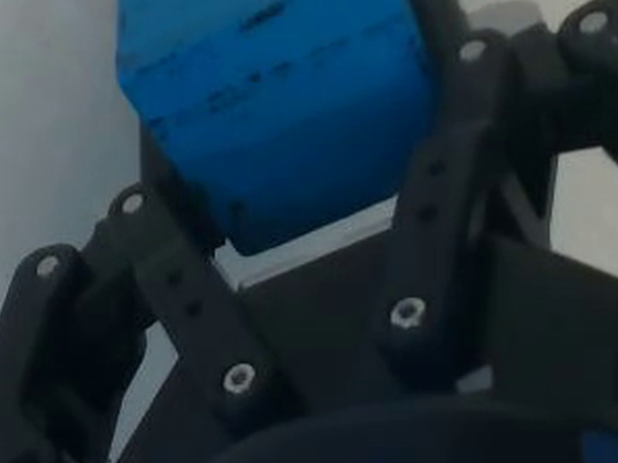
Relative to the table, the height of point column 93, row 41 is 0 cm.
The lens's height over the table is 29 cm.
